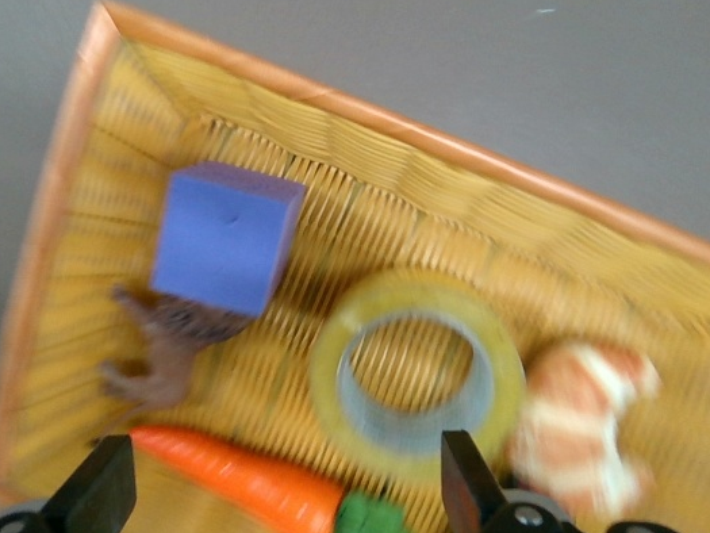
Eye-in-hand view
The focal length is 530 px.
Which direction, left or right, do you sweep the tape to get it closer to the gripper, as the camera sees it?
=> left
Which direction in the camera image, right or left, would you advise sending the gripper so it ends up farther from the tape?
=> left
